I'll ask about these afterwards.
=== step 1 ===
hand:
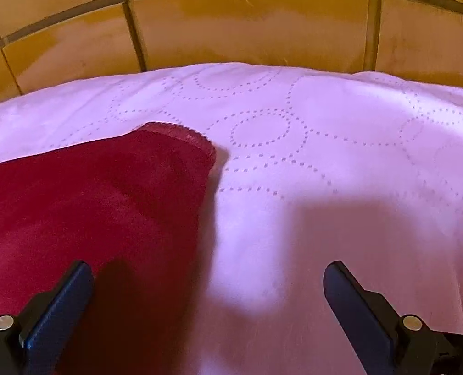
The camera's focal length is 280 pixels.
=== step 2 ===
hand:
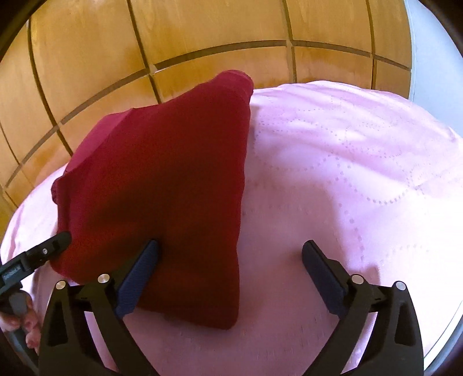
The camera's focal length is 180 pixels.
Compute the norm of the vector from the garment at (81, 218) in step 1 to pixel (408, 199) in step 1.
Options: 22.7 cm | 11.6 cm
22.7 cm
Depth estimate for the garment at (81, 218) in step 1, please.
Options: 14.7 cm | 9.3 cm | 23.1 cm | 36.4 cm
14.7 cm
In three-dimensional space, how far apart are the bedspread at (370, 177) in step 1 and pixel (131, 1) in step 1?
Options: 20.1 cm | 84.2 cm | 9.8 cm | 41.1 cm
41.1 cm
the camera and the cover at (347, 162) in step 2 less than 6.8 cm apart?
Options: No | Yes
No
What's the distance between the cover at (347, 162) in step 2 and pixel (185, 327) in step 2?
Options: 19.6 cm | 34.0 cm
19.6 cm
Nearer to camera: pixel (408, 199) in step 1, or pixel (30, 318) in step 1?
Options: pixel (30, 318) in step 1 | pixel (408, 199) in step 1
pixel (30, 318) in step 1
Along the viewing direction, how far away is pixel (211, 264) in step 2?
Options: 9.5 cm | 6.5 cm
9.5 cm
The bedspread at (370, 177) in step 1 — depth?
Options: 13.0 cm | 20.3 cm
20.3 cm
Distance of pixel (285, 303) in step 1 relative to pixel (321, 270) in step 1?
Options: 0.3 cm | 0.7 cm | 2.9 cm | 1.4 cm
2.9 cm
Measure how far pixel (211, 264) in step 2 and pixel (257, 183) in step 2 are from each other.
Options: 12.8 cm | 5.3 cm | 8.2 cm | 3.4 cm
8.2 cm
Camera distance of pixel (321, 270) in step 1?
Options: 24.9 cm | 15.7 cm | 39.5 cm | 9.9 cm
15.7 cm
